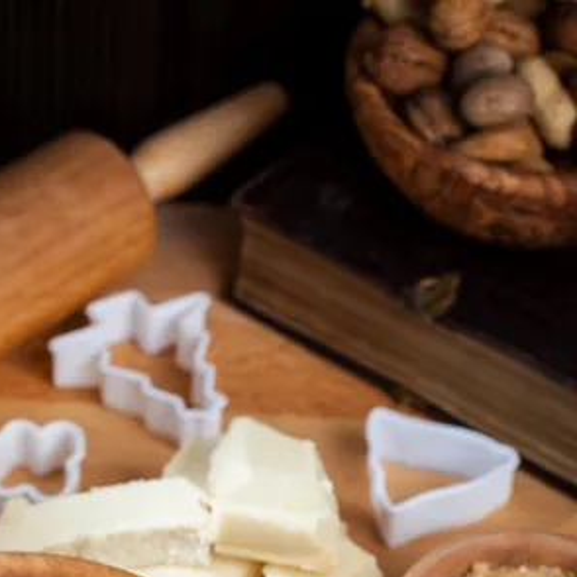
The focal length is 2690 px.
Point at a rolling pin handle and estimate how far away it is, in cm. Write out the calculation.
Pixel: (207, 140)
Edges: (142, 181), (283, 91)
Size in pixels = √((283 − 142)² + (181 − 91)²) = 167 px
Actual size ≈ 7.9 cm
Depth = focal length × actual size ÷ size in pixels = 2690 × 7.9 ÷ 167 = 127.3 cm
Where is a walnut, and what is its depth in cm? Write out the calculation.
Pixel: (405, 61)
Edges: (366, 55), (444, 67)
Size in pixels = √((444 − 366)² + (67 − 55)²) = 79 px
Actual size ≈ 3.5 cm
Depth = focal length × actual size ÷ size in pixels = 2690 × 3.5 ÷ 79 = 119.2 cm
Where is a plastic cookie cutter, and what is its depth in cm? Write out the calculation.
Pixel: (152, 338)
Edges: (67, 332), (224, 405)
Size in pixels = √((224 − 67)² + (405 − 332)²) = 173 px
Actual size ≈ 7.9 cm
Depth = focal length × actual size ÷ size in pixels = 2690 × 7.9 ÷ 173 = 122.8 cm
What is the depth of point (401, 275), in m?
1.20
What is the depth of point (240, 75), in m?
1.34
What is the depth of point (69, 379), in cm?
123.3
